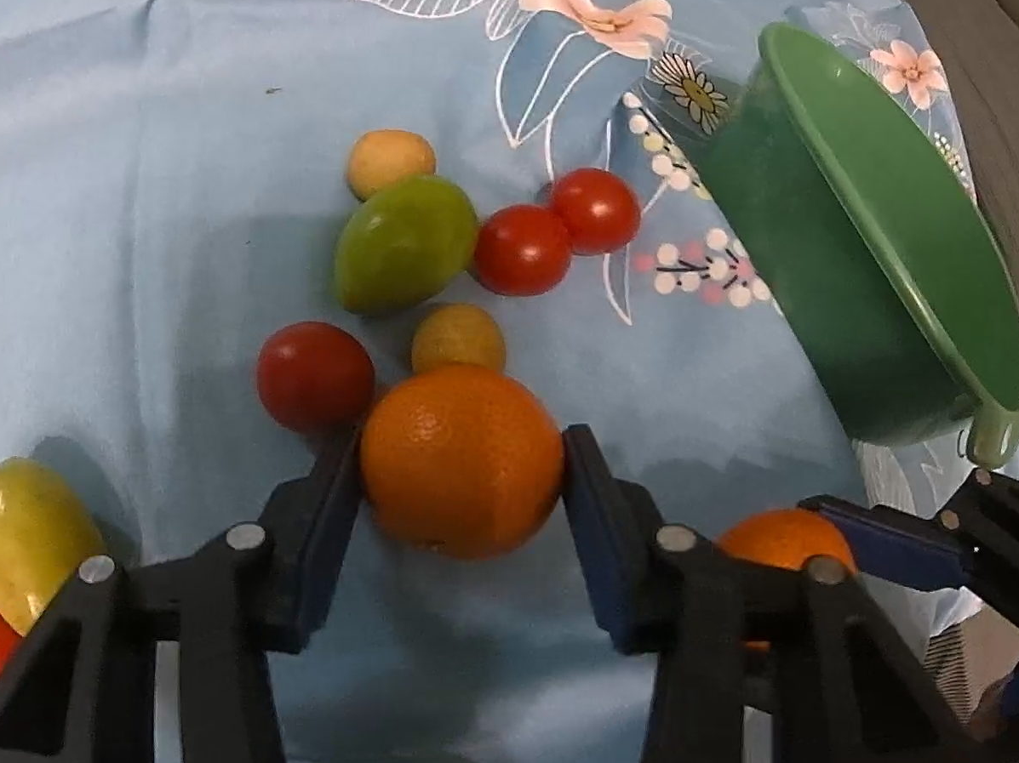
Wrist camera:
Please check if the large round orange's width goes beyond 2.1 cm.
A. Yes
B. No
A
distance camera the large round orange
A. 9.6 cm
B. 15.4 cm
A
